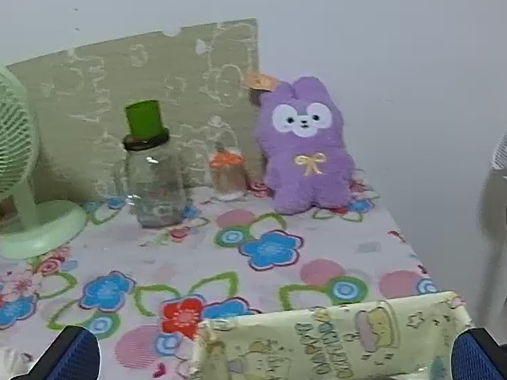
**Question:** How wide is the small bottle @ <152, 170> where the fingers would close on it? Spell it out.
**Answer:** Eight centimetres

**Question:** What is the depth value of the purple plush bunny? Spell it out.
**Answer:** Sixty-two centimetres

**Question:** Is the purple plush bunny's width bigger than 20 centimetres?
**Answer:** No

**Question:** Say the depth of the pale yellow fabric box. Spell it out.
**Answer:** Thirty-one centimetres

